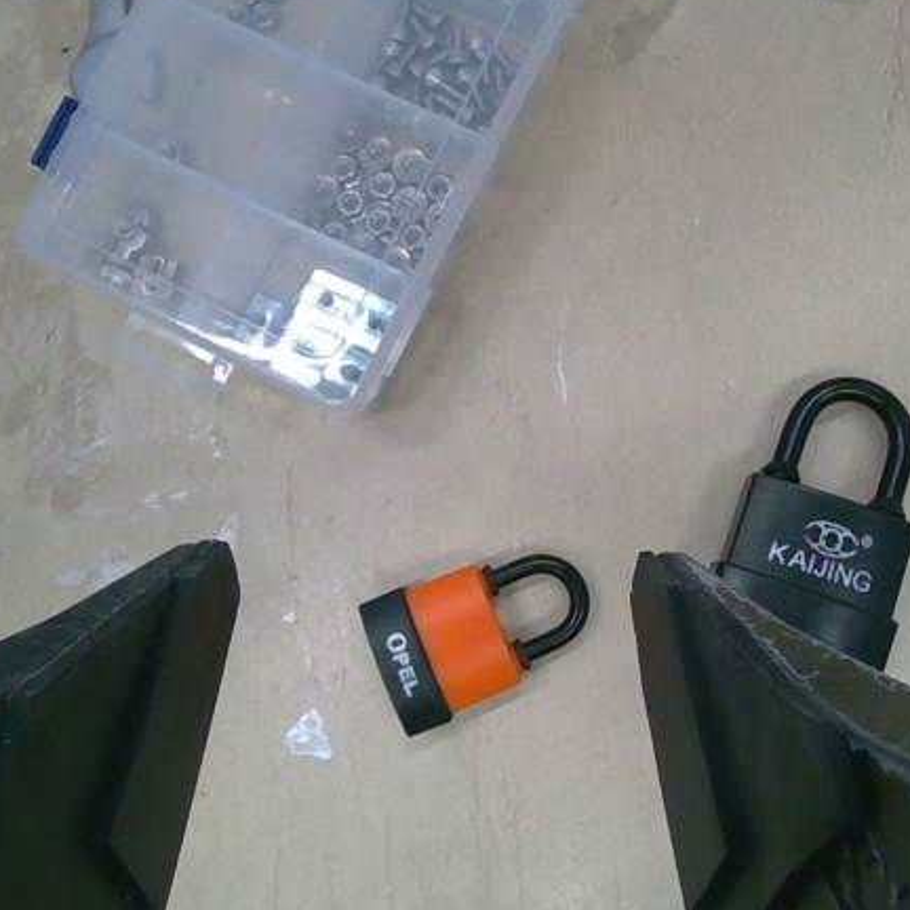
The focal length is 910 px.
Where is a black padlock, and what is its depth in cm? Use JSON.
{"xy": [816, 557], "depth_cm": 27.4}
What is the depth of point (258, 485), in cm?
32.5
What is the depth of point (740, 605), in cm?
11.2
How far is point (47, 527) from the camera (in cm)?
33.3
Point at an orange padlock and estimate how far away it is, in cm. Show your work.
Pixel: (449, 662)
Endpoints: (461, 570), (506, 690)
Size in the image = √((506 − 461)² + (690 − 570)²) = 128 px
Actual size ≈ 4.1 cm
Distance = focal length × actual size / size in the image = 910 × 4.1 / 128 = 29.1 cm
